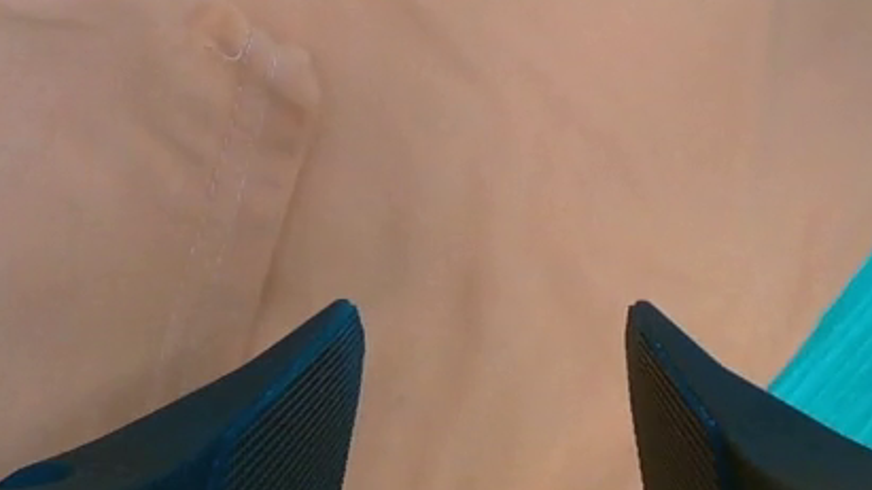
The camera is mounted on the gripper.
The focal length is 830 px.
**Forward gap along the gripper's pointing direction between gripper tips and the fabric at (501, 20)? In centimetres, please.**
About 10.7cm

